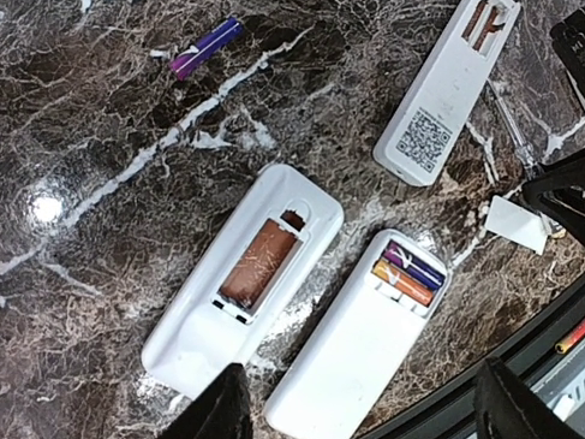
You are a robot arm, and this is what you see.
A crop window starts centred on the image; to bring it closer to the orange battery at pixel <384, 270>, should it slide left or right? right
If the camera wanted to lean toward the orange battery at pixel <384, 270>, which way would it lean, left or right? right
